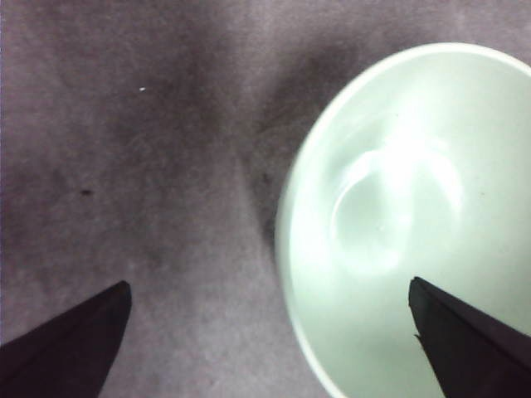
Give the fingertip-relative position of the bowl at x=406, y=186, gripper frame. -> right by 63 mm, up by 14 mm, forward by 65 mm
